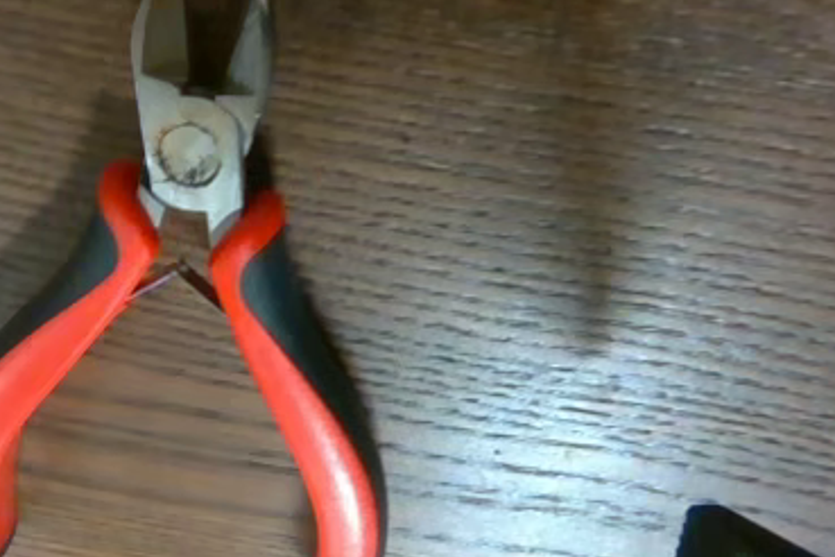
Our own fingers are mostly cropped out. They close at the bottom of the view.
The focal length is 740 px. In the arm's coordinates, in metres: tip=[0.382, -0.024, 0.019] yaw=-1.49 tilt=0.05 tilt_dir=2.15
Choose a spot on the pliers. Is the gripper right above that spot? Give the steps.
Pliers: at (198, 123)
Where the gripper would land: (319, 457)
Offset right in the image ≈ -0.015 m
Offset up in the image ≈ 0.049 m
Image right, in the arm's axes = (cos(yaw), sin(yaw)) = (cos(-1.49), sin(-1.49)) = (0.081, -0.997)
Image up, in the arm's axes = (-sin(yaw), cos(yaw)) = (0.997, 0.081)
Move = offset right × image right + offset up × image up = -0.015 × (0.081, -0.997) + 0.049 × (0.997, 0.081) = (0.048, 0.019) m
Target = tip + move = (0.382, -0.024) + (0.048, 0.019) = (0.430, -0.005) m
Length of the move = √(0.048² + 0.019²) = 0.052 m
Lined up (within 0.02 m)? 0.052 ≥ 0.02, so no
